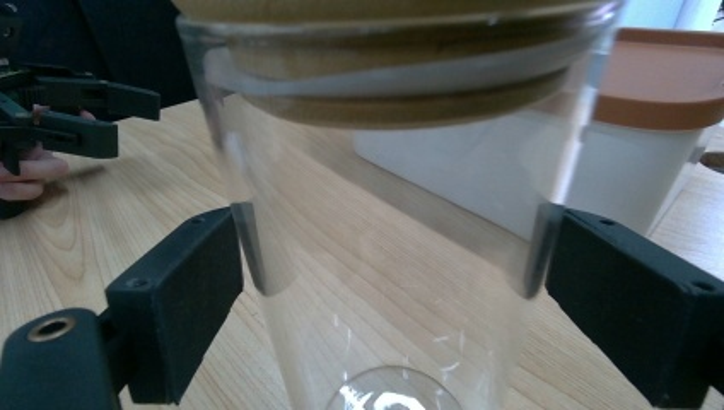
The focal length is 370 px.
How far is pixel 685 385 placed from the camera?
66 millimetres

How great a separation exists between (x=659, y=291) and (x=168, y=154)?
1.313 ft

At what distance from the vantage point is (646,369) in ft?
0.232

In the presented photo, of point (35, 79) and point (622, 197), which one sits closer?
point (622, 197)

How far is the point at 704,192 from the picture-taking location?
0.270 meters

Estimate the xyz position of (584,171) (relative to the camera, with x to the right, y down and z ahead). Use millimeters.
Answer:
(115, -17, 191)

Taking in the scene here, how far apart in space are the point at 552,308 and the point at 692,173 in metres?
0.196

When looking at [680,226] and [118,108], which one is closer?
[680,226]

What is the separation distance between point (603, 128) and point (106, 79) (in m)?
1.241

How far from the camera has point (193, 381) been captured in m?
0.167

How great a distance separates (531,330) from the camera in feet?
0.593

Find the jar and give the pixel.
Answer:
(385, 212)

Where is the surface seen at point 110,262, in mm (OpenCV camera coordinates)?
(-163, 37, 239)

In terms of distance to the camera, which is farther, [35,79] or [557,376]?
[35,79]

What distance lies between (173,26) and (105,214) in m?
1.048

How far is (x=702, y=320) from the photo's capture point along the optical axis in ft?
0.205

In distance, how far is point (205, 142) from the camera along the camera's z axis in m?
0.393

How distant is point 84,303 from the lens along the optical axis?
21.0 cm
